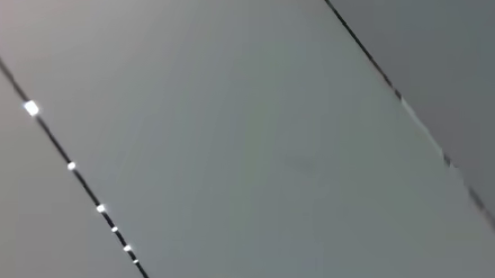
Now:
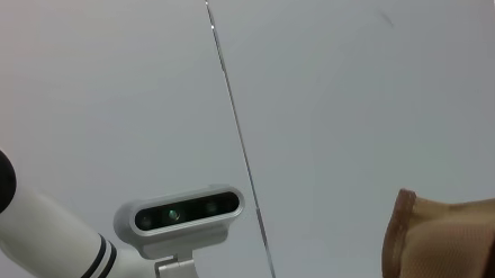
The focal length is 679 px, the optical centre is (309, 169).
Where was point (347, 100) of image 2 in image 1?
[291, 267]
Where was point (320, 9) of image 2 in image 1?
[227, 186]
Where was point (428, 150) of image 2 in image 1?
out of view
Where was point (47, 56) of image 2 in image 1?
out of view
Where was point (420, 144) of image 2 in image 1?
out of view
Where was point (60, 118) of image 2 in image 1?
out of view
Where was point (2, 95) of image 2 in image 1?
out of view
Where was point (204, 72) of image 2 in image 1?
out of view
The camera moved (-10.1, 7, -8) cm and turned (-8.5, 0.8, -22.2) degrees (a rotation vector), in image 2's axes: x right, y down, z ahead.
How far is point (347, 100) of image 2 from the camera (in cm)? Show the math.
Match in image 1: (291, 267)
Lens distortion: small
Corrected for the turn = (291, 267) rotated by (8.5, -0.8, 22.2) degrees = (266, 152)
Parallax in x = 266 - 347 = -81 px
Pixels from centre = 266 - 309 = -43 px
Depth = (focal length * move right - pixels from centre * move ahead) / parallax = (679 * (-10.1) - (-43) * (-8)) / (-81) = (-6857.9 - 344) / (-81) = -7201.9 / (-81) = 88.9 cm
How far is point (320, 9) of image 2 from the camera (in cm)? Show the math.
Match in image 1: (227, 186)
Lens distortion: small
Corrected for the turn = (227, 186) rotated by (8.5, -0.8, 22.2) degrees = (236, 53)
Parallax in x = 236 - 320 = -84 px
Pixels from centre = 236 - 309 = -73 px
Depth = (focal length * move right - pixels from centre * move ahead) / parallax = (679 * (-10.1) - (-73) * (-8)) / (-84) = (-6857.9 - 584) / (-84) = -7441.9 / (-84) = 88.6 cm
